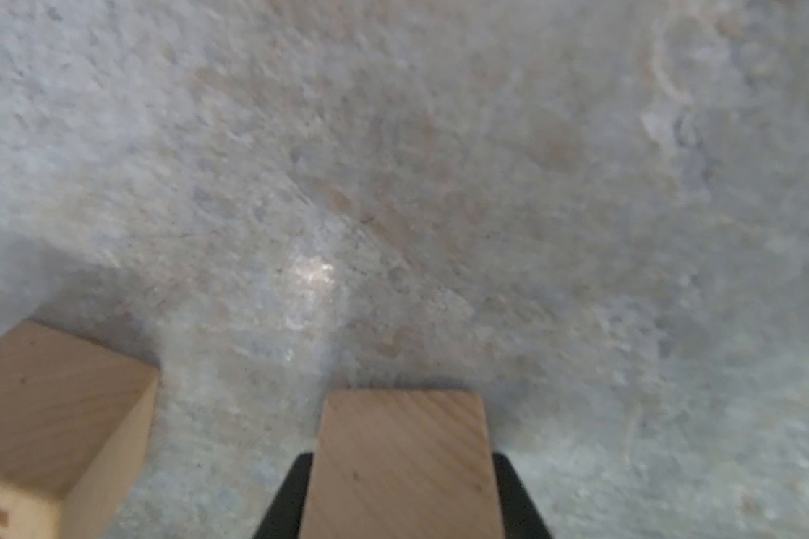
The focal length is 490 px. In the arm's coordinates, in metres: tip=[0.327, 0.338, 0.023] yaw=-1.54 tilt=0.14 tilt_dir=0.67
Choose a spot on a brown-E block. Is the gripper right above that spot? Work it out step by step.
Brown-E block: at (12, 456)
Spot straight below the gripper: (419, 478)
Offset right in the picture ~ -0.065 m
Offset up in the picture ~ 0.017 m
Picture right, in the arm's axes = (cos(yaw), sin(yaw)) = (cos(-1.54), sin(-1.54)) = (0.031, -1.000)
Picture up, in the arm's axes = (-sin(yaw), cos(yaw)) = (1.000, 0.031)
Move = offset right * picture right + offset up * picture up = -0.065 * (0.031, -1.000) + 0.017 * (1.000, 0.031) = (0.015, 0.066) m
Goal = tip + move = (0.327, 0.338) + (0.015, 0.066) = (0.342, 0.404) m
Distance to move = sqrt(0.015**2 + 0.066**2) = 0.068 m
Lined up (within 0.02 m)? 0.068 >= 0.02, so no
